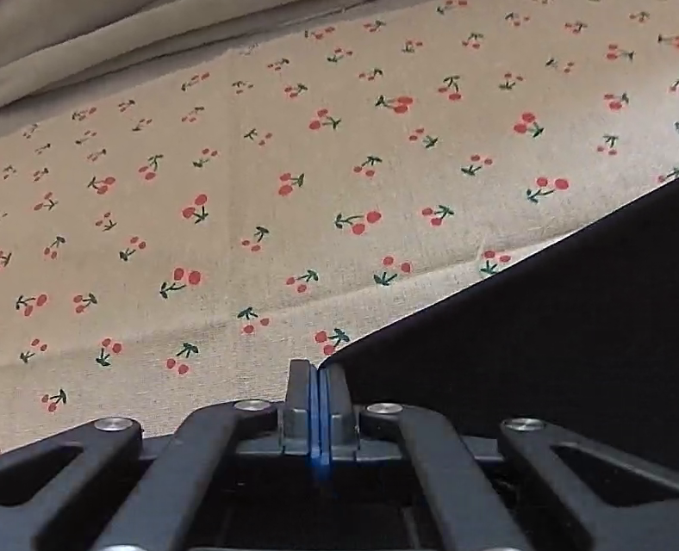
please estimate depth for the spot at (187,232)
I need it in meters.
0.272 meters
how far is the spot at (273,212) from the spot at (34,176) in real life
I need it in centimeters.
15.8 centimeters
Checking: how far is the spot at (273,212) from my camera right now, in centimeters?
26.6 centimeters
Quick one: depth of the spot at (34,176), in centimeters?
32.9 centimeters
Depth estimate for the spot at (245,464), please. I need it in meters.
0.098 meters
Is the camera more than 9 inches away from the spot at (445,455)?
No
